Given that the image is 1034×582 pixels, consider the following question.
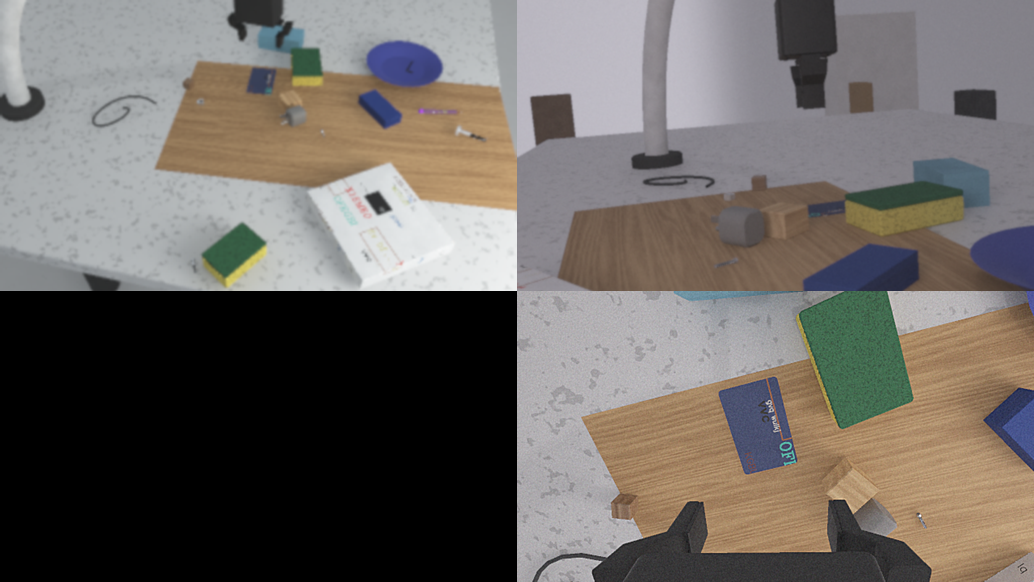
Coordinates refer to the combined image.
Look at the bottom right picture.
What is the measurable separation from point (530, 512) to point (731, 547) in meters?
0.21

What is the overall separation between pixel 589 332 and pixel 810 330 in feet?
0.59

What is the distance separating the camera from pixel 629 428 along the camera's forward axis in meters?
0.25

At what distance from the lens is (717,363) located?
0.23 meters

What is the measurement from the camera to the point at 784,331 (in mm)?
221

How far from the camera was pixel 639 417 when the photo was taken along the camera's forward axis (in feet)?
0.80

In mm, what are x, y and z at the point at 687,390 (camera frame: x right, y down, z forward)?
(-77, -40, 236)

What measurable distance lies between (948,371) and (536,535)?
0.44m

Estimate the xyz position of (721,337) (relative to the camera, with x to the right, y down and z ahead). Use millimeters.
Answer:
(-45, -82, 222)

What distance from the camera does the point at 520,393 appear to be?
233 millimetres

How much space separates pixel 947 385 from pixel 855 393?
0.320 ft

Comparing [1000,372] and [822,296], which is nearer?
[822,296]

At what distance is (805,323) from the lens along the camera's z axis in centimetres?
19.1

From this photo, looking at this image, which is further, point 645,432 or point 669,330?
point 645,432

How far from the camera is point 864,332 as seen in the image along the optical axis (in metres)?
0.19

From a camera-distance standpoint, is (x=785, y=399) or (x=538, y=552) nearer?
(x=785, y=399)

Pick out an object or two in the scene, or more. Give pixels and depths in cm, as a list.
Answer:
- charger (875, 518): 25.0 cm
- card (758, 425): 24.7 cm
- block (849, 485): 24.3 cm
- bolt (921, 520): 28.4 cm
- sponge (856, 354): 20.0 cm
- cube (624, 506): 25.4 cm

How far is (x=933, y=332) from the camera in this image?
0.22 meters
